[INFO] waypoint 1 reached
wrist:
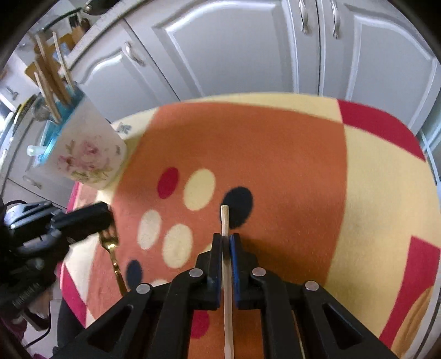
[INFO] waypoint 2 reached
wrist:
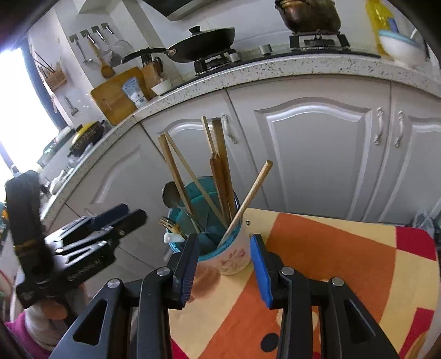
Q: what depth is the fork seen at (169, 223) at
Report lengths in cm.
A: 24.2 centimetres.
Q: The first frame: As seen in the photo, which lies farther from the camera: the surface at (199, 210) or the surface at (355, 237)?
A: The surface at (199, 210).
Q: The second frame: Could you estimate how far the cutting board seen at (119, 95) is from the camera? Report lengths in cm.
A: 71.4 centimetres.
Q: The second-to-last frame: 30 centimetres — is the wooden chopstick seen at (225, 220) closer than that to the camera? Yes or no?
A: Yes.
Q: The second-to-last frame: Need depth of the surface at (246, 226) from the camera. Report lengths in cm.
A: 13.2 centimetres.
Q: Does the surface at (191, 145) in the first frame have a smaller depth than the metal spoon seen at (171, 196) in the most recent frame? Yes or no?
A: Yes.
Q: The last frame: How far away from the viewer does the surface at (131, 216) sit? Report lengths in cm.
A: 15.7 centimetres.
